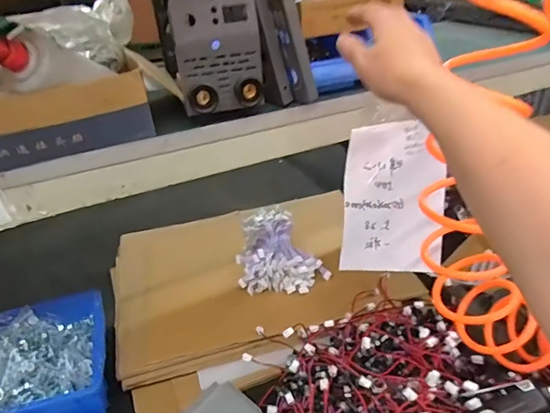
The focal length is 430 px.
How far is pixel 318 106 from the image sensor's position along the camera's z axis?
20.90 inches

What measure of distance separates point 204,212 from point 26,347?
582mm

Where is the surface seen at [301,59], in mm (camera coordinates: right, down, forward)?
(29, -161, 488)

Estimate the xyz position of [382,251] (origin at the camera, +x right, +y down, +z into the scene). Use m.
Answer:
(0.143, 0.061, 0.568)

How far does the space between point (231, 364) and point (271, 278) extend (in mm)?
151

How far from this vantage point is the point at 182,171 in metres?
0.51

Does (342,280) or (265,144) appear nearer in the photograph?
(265,144)

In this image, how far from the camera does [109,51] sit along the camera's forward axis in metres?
0.49

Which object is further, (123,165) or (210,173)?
(210,173)

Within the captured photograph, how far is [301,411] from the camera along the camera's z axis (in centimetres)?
52.1

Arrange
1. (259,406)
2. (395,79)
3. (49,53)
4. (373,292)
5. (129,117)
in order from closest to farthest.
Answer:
(395,79), (49,53), (129,117), (259,406), (373,292)

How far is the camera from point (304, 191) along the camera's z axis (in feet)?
3.81

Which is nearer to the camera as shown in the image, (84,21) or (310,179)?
(84,21)

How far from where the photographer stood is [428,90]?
307 mm

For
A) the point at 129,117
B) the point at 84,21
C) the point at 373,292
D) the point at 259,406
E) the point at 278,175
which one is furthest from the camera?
the point at 278,175

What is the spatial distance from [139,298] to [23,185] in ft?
1.12

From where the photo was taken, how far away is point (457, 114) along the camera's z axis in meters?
0.29

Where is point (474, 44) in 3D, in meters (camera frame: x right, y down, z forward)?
(0.341, -0.276, 0.750)

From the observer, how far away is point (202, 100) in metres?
0.47

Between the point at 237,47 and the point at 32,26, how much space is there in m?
0.23

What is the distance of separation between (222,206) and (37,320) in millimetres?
550

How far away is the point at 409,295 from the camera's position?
733mm

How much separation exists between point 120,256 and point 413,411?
0.61 m
